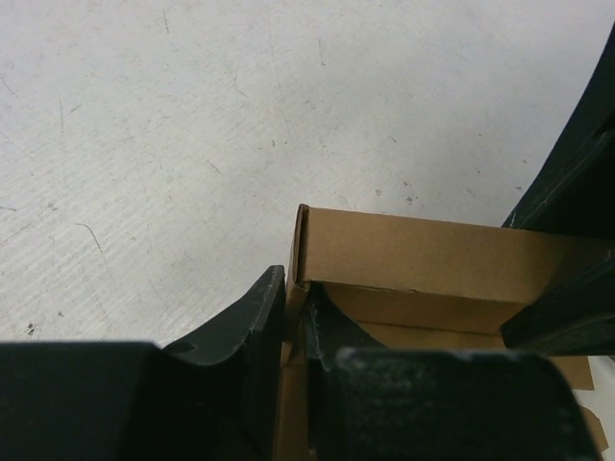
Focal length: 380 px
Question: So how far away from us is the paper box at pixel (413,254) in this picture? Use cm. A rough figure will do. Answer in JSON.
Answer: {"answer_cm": 11}

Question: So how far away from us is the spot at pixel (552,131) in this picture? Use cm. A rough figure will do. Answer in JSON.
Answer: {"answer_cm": 25}

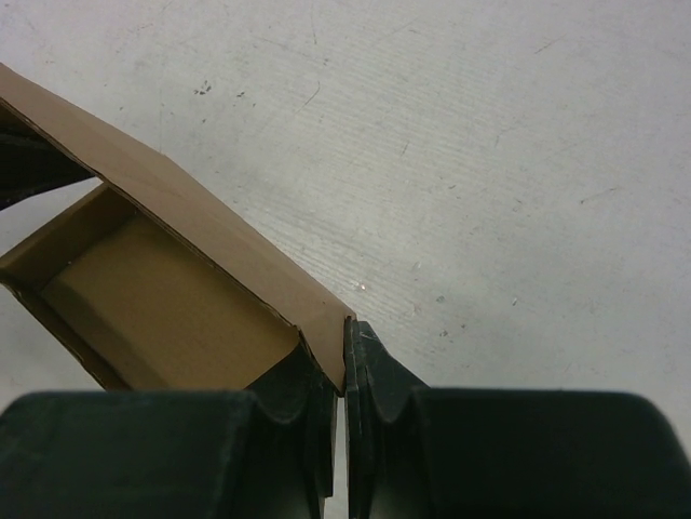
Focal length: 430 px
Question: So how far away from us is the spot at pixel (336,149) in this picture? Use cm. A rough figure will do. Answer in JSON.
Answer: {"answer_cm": 25}

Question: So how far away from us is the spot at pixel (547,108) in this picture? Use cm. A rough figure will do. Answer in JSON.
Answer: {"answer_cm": 25}

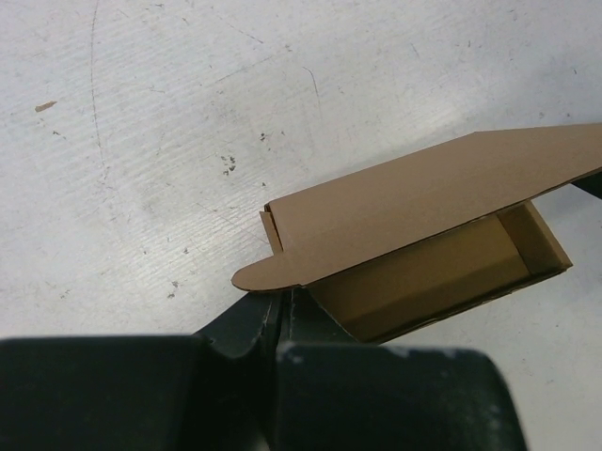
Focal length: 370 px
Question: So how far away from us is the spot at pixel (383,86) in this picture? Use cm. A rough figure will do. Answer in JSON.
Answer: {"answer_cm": 23}

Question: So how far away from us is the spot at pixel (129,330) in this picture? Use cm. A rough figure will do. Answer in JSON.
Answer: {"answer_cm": 21}

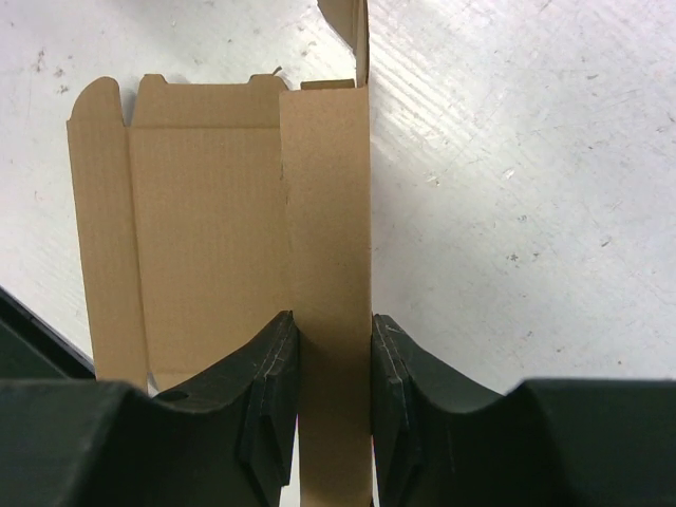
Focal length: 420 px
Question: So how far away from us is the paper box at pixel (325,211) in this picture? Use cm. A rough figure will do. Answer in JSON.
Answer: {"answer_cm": 11}

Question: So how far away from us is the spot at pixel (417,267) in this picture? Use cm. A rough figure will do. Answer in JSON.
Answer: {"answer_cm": 20}

